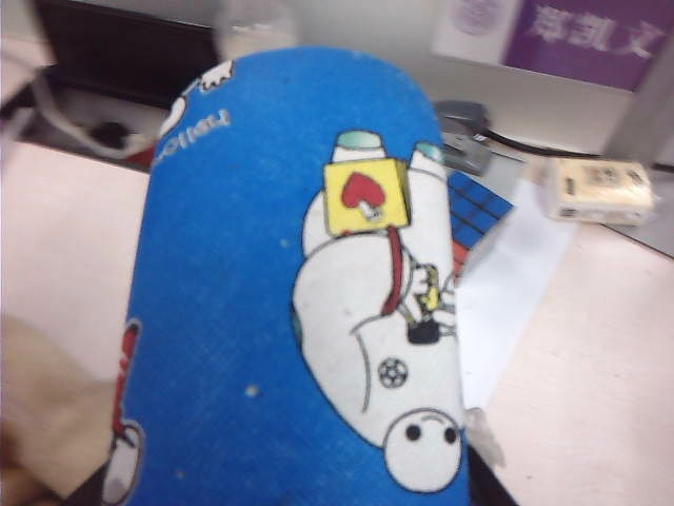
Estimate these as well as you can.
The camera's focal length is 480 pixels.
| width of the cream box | 6 cm. |
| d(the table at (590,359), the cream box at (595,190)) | 15 cm. |
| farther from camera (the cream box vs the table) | The cream box. |
